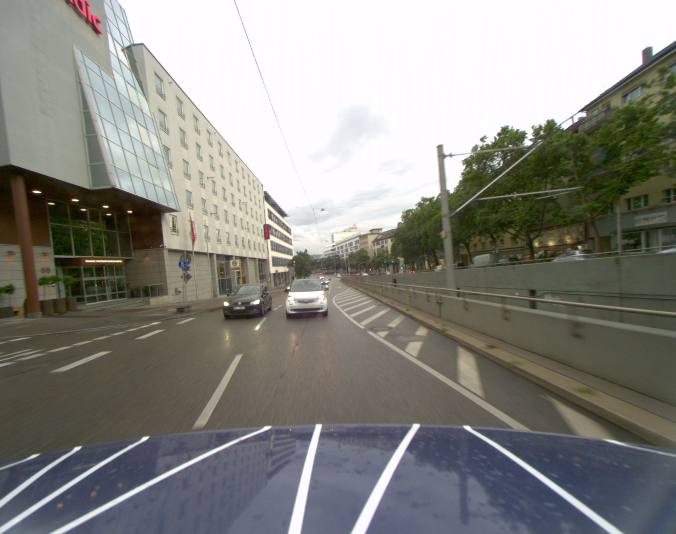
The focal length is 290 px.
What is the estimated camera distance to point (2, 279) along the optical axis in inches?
517

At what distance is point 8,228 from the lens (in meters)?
13.7

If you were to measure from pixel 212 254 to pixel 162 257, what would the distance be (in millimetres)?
9592

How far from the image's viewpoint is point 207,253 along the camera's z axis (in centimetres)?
3012

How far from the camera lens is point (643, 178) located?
1046 inches

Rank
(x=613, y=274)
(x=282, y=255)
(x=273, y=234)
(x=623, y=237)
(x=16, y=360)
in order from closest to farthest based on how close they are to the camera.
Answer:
1. (x=16, y=360)
2. (x=613, y=274)
3. (x=623, y=237)
4. (x=273, y=234)
5. (x=282, y=255)

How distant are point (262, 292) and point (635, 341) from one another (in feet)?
48.9

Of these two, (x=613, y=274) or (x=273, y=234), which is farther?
(x=273, y=234)

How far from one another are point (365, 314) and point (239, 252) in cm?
3109

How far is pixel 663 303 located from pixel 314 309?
12.2m

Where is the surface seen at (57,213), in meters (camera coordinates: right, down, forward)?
(-19.01, -3.64, 18.40)

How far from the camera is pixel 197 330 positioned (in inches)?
385

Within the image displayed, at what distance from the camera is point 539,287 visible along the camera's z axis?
1675 centimetres

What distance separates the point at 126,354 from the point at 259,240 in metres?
46.1

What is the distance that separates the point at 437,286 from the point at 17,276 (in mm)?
33320

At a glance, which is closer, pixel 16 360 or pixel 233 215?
pixel 16 360

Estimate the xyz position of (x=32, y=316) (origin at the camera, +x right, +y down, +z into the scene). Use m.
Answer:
(-13.54, 2.19, 11.75)

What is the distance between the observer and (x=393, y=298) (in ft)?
50.1

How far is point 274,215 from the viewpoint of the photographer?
69.0 metres

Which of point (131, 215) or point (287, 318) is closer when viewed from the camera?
point (287, 318)

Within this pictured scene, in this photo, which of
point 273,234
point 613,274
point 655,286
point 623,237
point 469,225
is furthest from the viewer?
point 273,234

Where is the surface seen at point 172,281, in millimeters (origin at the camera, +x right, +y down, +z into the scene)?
(-13777, 1240, 22924)

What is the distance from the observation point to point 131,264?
2134cm
